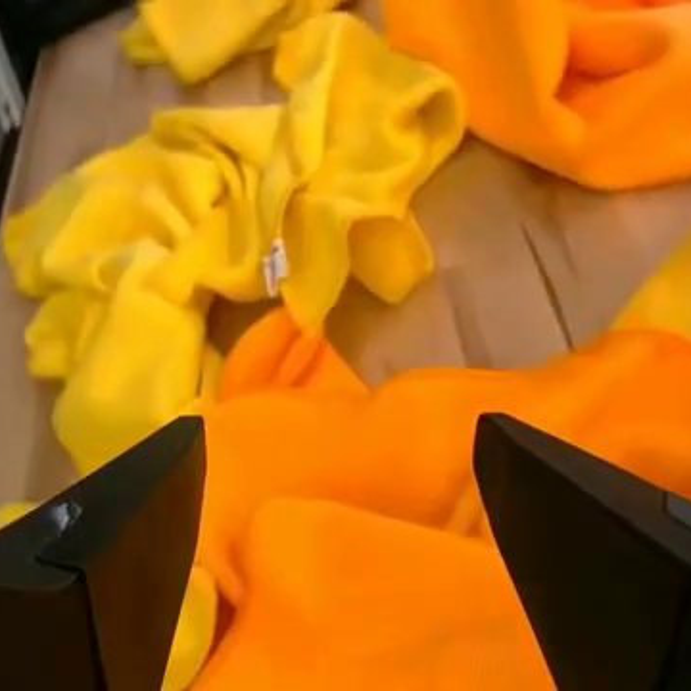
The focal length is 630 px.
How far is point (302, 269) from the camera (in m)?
0.299
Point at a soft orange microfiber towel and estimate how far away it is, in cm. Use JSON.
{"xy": [640, 93], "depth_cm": 27.2}
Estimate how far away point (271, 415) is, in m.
0.288
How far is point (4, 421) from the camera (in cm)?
38.2
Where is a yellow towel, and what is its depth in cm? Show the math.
Position in the image: (283, 183)
Edges: (27, 341), (459, 102)
Apparent size = √((459 − 27)² + (341 − 102)²) = 494 px
Physical size ≈ 28.9 cm
Depth = focal length × physical size ÷ apparent size = 630 × 28.9 ÷ 494 = 36.9 cm
